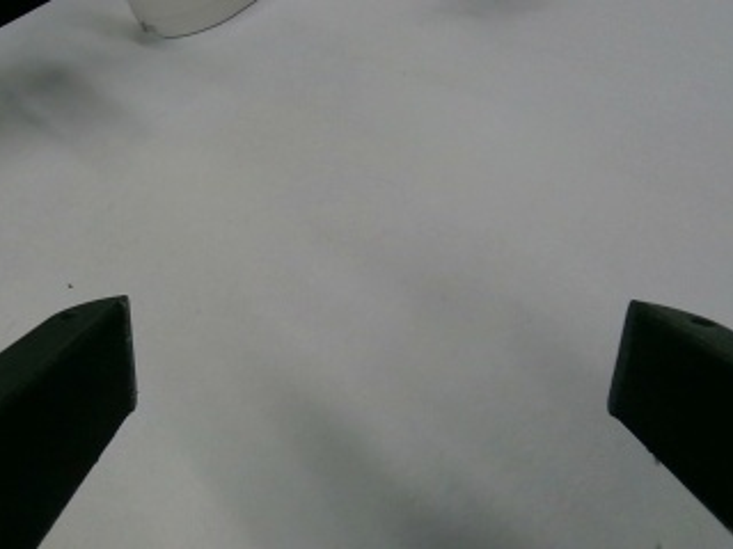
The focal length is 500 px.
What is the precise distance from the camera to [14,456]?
0.194 ft

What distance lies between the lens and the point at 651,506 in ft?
0.44

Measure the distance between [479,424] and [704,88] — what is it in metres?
0.17

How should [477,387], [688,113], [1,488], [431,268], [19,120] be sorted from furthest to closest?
[19,120], [688,113], [431,268], [477,387], [1,488]

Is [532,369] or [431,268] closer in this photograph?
[532,369]

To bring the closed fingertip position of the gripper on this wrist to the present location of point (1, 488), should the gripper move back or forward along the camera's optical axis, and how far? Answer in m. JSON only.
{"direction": "back", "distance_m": 0.056}

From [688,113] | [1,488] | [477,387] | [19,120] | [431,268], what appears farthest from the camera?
[19,120]

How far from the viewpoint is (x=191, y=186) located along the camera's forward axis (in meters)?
0.24

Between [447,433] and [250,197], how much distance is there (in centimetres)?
14.0

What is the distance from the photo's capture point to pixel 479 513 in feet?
0.46

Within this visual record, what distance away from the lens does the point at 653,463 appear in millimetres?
139

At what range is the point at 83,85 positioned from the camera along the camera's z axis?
13.18 inches

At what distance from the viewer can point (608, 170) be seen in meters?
0.20

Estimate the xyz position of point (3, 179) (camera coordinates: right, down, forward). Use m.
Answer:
(-0.223, -0.059, 0.283)

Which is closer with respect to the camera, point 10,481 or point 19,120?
point 10,481

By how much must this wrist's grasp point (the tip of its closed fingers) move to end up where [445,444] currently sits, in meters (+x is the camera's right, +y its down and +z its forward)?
(0.025, 0.042, 0.038)

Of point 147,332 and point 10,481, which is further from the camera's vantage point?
point 147,332

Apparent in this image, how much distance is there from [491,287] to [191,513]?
0.12 m

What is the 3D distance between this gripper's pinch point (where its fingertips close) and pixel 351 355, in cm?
6.4

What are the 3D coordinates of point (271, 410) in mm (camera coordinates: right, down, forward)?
(-32, 46, 166)

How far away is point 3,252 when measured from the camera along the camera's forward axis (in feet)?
0.79

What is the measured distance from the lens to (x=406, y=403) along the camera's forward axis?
160mm

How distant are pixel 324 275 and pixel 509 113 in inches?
4.56

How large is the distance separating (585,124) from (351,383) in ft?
0.49

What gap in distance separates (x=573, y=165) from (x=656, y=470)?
0.12 metres

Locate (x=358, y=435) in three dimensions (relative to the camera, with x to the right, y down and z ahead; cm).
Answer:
(-0.3, 5.1, 15.7)

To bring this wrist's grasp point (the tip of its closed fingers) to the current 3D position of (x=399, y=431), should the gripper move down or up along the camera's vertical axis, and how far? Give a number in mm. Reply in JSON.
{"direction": "down", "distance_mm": 40}
